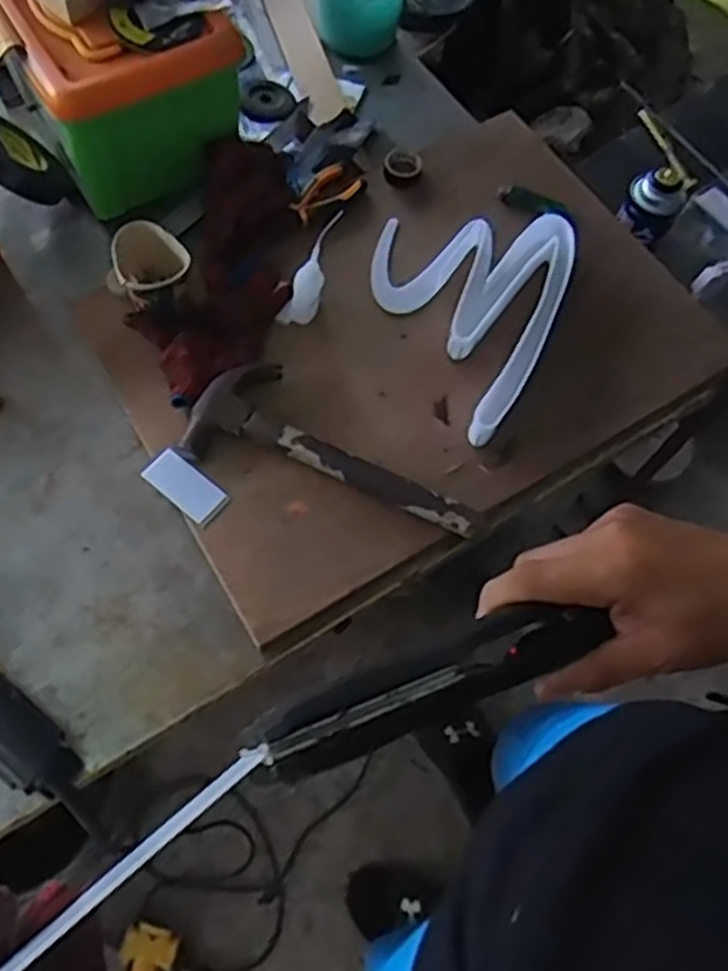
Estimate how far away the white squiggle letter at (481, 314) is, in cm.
88.6
